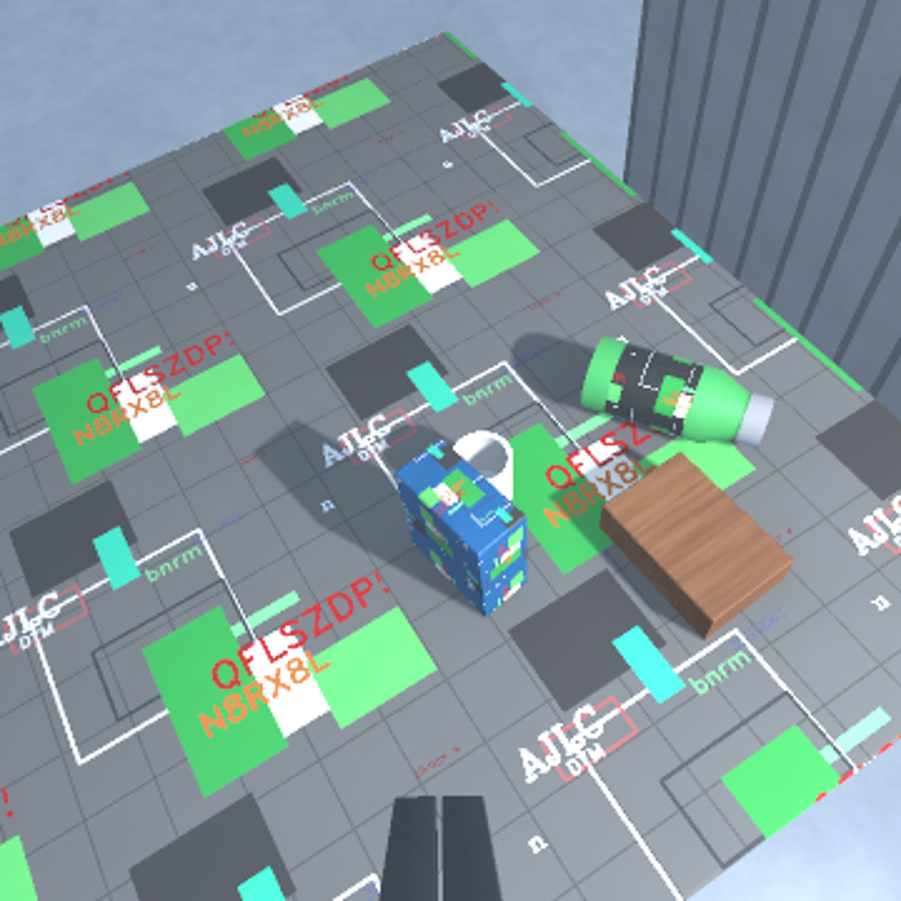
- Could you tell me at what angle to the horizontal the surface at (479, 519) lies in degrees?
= 0
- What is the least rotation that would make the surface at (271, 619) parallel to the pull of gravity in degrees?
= 90
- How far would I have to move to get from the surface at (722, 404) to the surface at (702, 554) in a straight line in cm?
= 9.1
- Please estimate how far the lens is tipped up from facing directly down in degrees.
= 33
